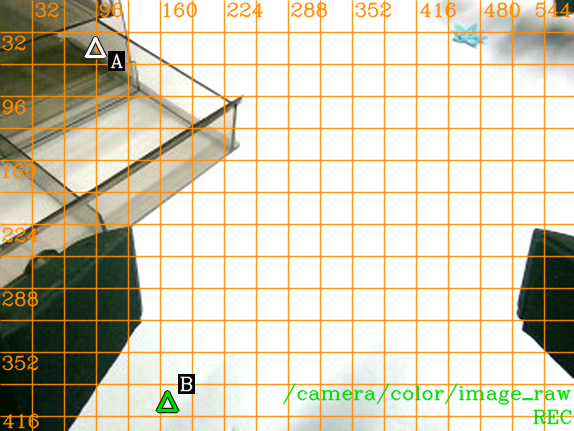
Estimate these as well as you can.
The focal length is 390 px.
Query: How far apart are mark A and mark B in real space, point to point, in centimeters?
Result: 18.8 centimetres
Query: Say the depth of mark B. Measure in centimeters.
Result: 12.2 centimetres
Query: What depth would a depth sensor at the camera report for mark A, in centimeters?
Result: 21.3 centimetres
